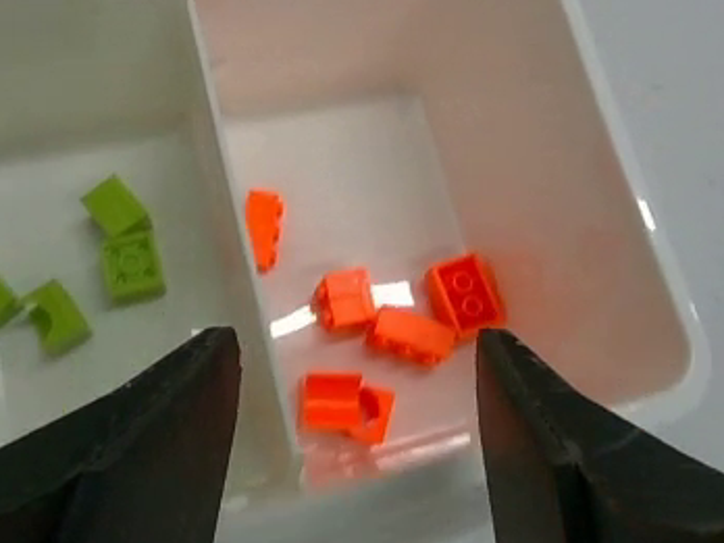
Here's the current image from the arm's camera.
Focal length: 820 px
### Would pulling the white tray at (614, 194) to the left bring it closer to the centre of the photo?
Yes.

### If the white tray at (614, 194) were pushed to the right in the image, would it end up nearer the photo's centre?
No.

